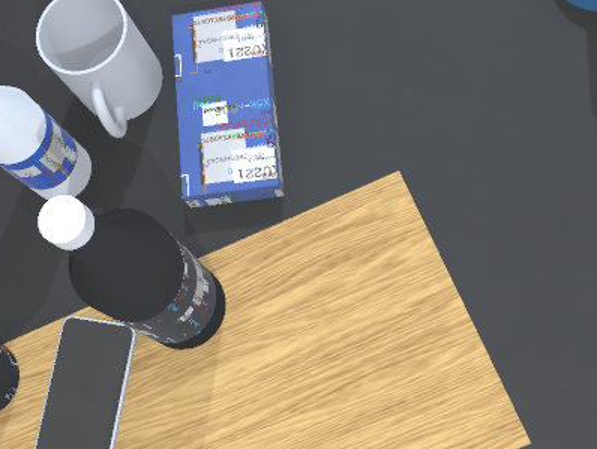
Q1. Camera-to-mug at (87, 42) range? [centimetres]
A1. I'd say 92.2 cm.

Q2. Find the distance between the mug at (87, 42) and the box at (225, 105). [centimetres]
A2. Roughly 15.4 cm in a straight line.

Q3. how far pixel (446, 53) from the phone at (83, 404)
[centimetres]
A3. The distance is about 44.5 cm.

